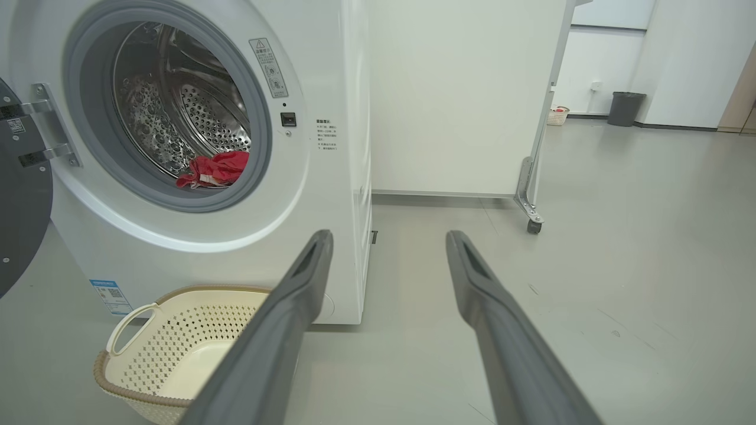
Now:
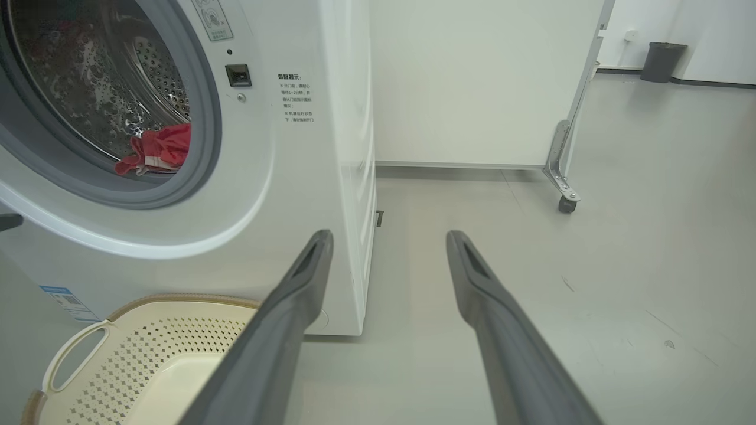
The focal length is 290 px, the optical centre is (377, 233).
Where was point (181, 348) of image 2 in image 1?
[207, 336]
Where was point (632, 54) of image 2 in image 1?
[598, 102]
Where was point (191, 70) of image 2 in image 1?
[255, 114]
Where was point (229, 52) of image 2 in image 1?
[284, 104]
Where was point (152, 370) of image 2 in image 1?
[183, 353]
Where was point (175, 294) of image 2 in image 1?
[210, 285]
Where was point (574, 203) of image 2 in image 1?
[539, 224]
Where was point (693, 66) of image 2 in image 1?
[652, 112]
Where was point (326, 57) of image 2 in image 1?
[347, 110]
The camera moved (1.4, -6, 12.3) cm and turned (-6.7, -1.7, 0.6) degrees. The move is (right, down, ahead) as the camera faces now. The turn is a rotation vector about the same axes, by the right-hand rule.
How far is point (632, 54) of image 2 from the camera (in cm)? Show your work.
Same point in image 1: (598, 102)
Lens distortion: too large to triangulate
Estimated depth ≈ 224.6 cm
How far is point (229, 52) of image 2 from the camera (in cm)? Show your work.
Same point in image 1: (284, 104)
Lens distortion: small
Corrected for the turn = (284, 104) rotated by (6.7, 1.7, -0.6) degrees = (286, 63)
Parallax in x = 286 − 229 = 57 px
Pixels from centre = 286 − 377 = -91 px
Depth = (focal length × move right − pixels from centre × move ahead) ÷ parallax = (290 × 1.4 − (-91) × 12.3) ÷ 57 = (406 − (-1119.3)) ÷ 57 = 1525.3 ÷ 57 = 26.8 cm
